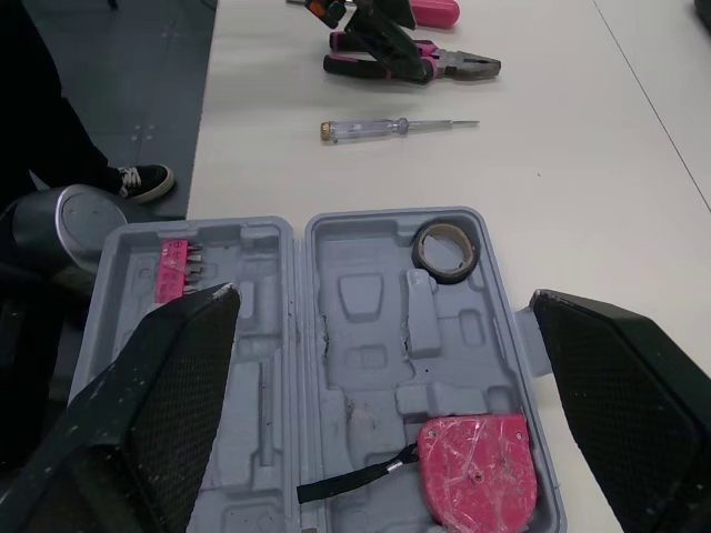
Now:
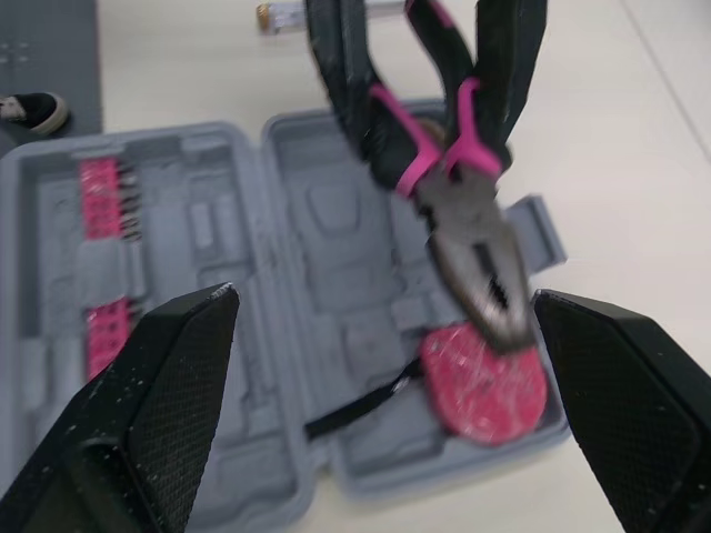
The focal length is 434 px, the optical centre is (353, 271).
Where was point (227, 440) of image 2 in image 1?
[234, 489]
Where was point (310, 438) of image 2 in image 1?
[300, 500]
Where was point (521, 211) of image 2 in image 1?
[528, 316]
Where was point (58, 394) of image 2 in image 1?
hidden
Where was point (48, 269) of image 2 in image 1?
[123, 322]
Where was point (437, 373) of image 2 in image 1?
[429, 460]
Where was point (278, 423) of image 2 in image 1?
[278, 483]
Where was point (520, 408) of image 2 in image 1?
[506, 507]
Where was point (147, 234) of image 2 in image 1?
hidden
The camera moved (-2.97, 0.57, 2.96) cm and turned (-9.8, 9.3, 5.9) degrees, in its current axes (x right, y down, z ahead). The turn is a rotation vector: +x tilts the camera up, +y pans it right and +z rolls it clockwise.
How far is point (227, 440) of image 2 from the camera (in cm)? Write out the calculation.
Match in image 1: (234, 489)
Lens distortion: small
Corrected for the turn = (234, 489) rotated by (9.8, -9.3, -5.9) degrees = (185, 426)
Shift in x = 185 - 227 = -42 px
Pixels from centre = 185 - 353 = -168 px
Depth = (focal length · move right - pixels from centre · move ahead) / shift = (434 · (-2.97) - (-168) · 2.96) / (-42) = (-1288.98 - (-497.28)) / (-42) = -791.7 / (-42) = 18.9 cm
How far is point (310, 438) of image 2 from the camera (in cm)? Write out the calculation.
Match in image 1: (300, 500)
Lens distortion: small
Corrected for the turn = (300, 500) rotated by (9.8, -9.3, -5.9) degrees = (252, 424)
Shift in x = 252 - 310 = -58 px
Pixels from centre = 252 - 353 = -101 px
Depth = (focal length · move right - pixels from centre · move ahead) / shift = (434 · (-2.97) - (-101) · 2.96) / (-58) = (-1288.98 - (-298.96)) / (-58) = -990.02 / (-58) = 17.1 cm
